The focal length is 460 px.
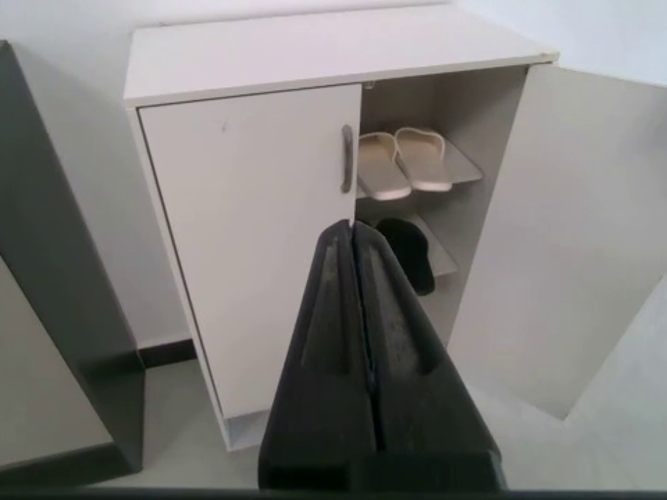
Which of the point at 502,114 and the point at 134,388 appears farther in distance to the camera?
the point at 134,388

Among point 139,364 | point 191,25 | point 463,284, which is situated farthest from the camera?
point 139,364

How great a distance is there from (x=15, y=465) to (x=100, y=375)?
7.86 inches

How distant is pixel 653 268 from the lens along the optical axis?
0.53 m

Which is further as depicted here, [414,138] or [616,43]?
[616,43]

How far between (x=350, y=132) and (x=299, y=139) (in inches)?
2.11

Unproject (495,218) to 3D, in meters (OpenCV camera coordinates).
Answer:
(0.212, -0.041, 0.621)

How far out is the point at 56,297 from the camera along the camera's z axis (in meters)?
0.56

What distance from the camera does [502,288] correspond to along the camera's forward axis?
0.67 metres

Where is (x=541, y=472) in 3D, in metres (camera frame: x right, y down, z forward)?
(0.372, 0.402, 0.845)

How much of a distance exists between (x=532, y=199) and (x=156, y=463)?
0.76 m

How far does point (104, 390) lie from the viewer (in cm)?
68.5

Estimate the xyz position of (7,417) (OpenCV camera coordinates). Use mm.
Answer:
(-447, 229, 613)

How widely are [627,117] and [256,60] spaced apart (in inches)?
14.67

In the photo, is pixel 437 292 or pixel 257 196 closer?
pixel 257 196

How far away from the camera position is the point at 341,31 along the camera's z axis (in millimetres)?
562

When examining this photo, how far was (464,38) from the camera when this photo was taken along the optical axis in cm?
53.8

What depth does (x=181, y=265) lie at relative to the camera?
0.53 metres

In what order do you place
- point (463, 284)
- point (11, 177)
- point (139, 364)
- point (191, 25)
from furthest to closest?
point (139, 364), point (463, 284), point (191, 25), point (11, 177)

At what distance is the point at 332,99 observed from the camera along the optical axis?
0.46 meters

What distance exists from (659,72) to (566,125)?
0.57 meters

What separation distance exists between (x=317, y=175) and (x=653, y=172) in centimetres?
34.0

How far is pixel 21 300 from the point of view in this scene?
49.8 cm
